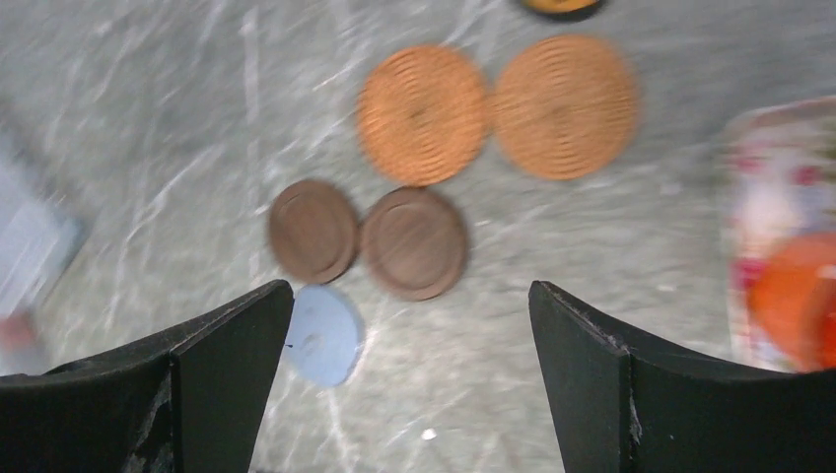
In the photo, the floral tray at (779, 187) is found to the right of the gripper.
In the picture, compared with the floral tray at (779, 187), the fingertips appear lower.
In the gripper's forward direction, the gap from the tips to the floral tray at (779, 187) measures 0.112 metres.
